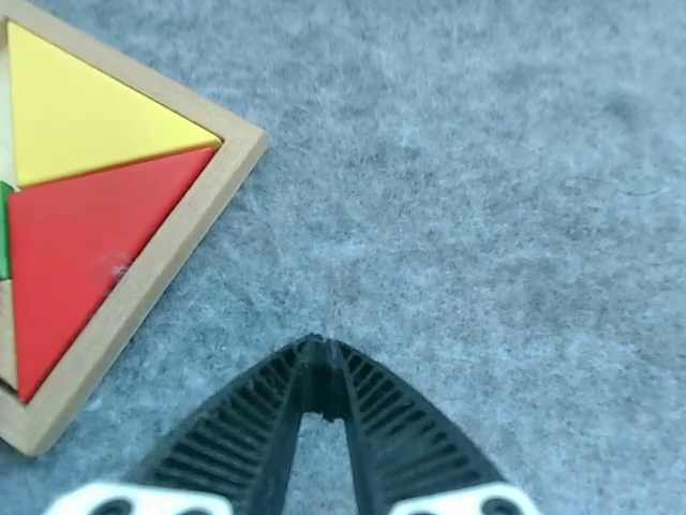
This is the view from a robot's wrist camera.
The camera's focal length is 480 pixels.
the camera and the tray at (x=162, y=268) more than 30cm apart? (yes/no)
no
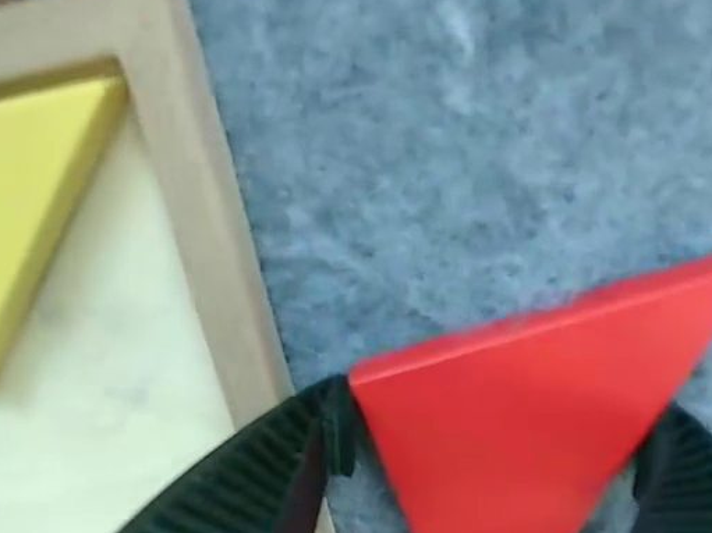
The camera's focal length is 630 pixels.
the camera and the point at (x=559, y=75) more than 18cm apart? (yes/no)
no
